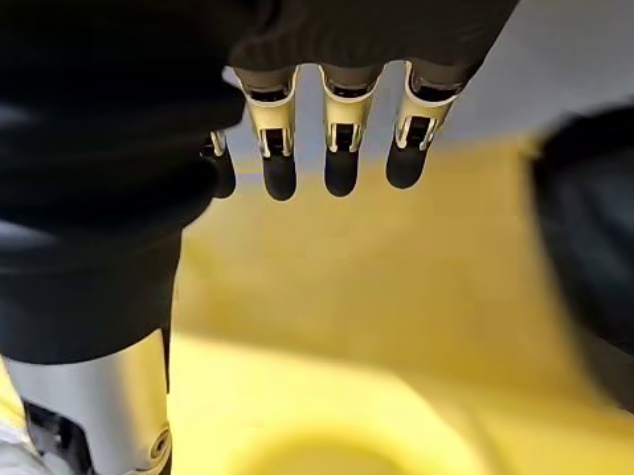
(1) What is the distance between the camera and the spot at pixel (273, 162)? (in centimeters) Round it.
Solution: 16 cm
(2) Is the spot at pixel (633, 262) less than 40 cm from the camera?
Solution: yes
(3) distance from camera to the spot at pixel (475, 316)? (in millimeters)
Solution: 189 mm
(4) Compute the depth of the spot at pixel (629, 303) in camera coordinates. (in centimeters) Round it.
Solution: 15 cm
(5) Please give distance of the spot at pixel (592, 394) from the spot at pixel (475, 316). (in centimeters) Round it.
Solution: 5 cm
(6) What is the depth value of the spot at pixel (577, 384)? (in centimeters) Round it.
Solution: 15 cm
